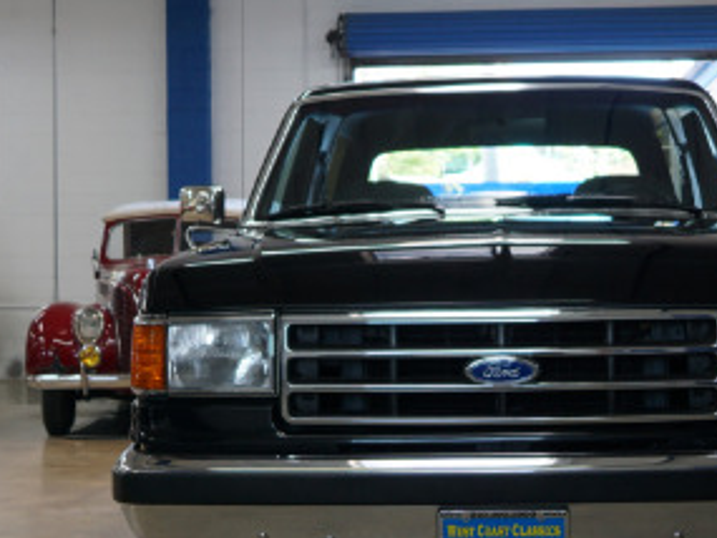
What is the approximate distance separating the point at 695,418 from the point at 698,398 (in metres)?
0.04

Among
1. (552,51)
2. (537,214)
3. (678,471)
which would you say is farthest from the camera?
(552,51)

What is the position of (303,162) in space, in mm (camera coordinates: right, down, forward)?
(-164, -321, 3788)

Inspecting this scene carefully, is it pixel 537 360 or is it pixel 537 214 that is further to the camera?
pixel 537 214

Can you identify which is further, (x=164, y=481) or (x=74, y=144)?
(x=74, y=144)

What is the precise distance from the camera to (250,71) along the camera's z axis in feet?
46.9

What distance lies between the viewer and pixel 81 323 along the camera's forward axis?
8642 mm

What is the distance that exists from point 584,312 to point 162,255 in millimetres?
7149

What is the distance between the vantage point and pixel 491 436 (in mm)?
2473

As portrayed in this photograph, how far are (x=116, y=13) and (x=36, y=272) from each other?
3.07 m

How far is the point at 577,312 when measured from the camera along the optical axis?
8.06ft

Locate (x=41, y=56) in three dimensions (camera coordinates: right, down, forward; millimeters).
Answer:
(-3579, -2409, 14571)

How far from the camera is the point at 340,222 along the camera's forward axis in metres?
3.29

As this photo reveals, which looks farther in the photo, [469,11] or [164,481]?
[469,11]

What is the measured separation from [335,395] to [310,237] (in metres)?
0.55

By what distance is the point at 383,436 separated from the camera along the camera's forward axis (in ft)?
8.23

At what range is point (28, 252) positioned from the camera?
47.6 ft

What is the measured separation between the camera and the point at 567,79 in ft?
12.3

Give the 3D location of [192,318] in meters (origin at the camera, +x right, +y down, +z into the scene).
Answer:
(-0.34, 0.10, 2.62)

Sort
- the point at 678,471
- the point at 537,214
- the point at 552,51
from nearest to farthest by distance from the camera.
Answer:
the point at 678,471 → the point at 537,214 → the point at 552,51

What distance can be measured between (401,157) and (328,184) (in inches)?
9.5

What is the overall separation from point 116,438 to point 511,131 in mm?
5794

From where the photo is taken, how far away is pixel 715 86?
16.0 m
